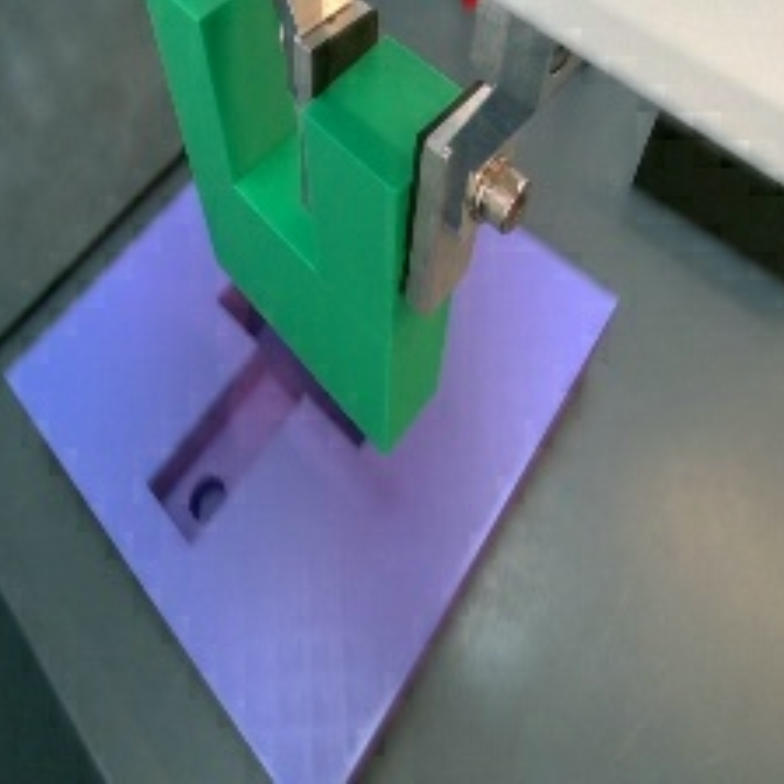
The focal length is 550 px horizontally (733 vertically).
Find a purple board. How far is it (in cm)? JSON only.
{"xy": [306, 572], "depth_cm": 23.7}
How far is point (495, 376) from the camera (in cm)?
26.7
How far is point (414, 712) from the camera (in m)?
0.259
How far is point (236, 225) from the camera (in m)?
0.198
